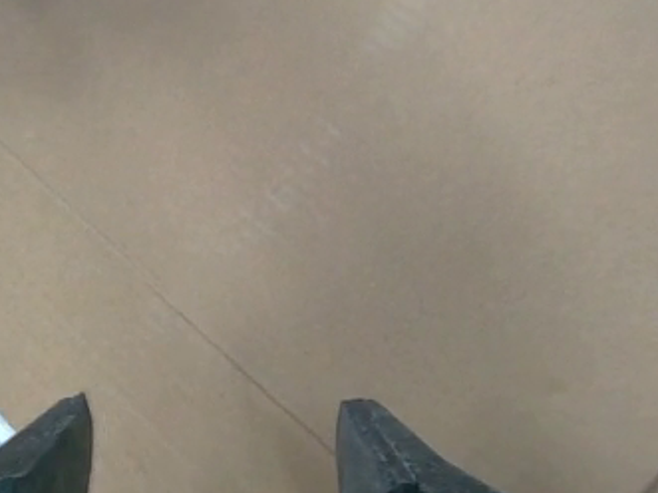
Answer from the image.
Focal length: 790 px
Depth-wise, of the surface at (x=400, y=464) and the surface at (x=547, y=257), the nearer is the surface at (x=400, y=464).
The distance between the lens and the surface at (x=140, y=277) is 0.216 m.
The depth of the surface at (x=340, y=271) is 0.203 m.
The camera is separated from the surface at (x=152, y=452) by 0.205 m.
The Euclidean distance from the surface at (x=400, y=464) to the surface at (x=340, y=271) measures 0.101 m.
